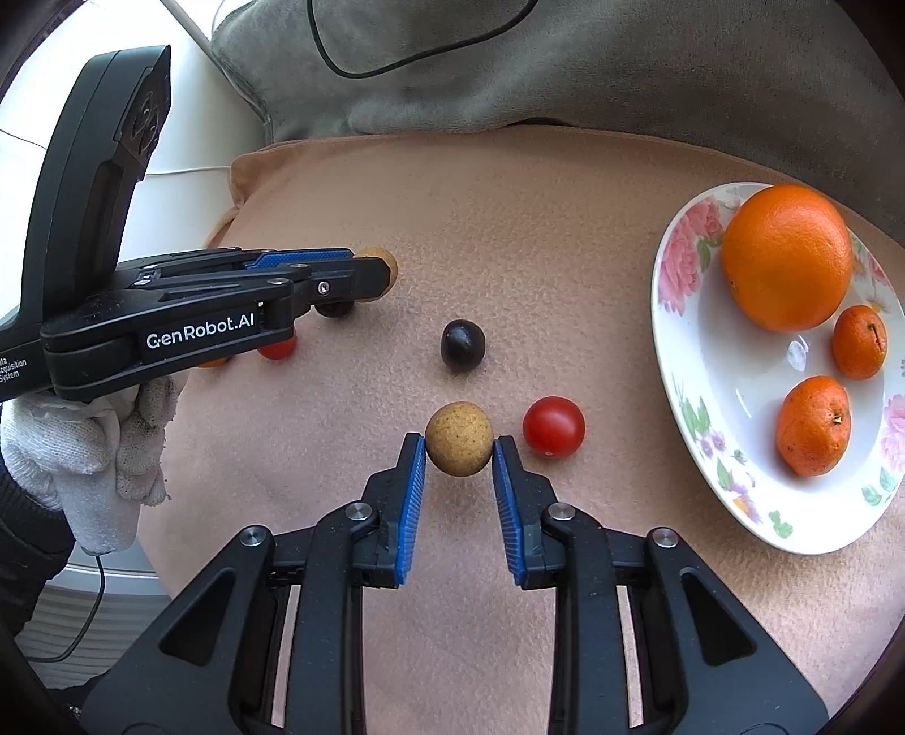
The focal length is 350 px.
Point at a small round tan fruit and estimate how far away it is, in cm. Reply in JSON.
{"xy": [460, 432], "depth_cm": 11.5}
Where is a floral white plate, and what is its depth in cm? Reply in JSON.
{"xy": [727, 371], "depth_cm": 11.8}
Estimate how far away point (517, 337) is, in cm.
16.4
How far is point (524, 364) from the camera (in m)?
0.158
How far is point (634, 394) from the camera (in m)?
0.136
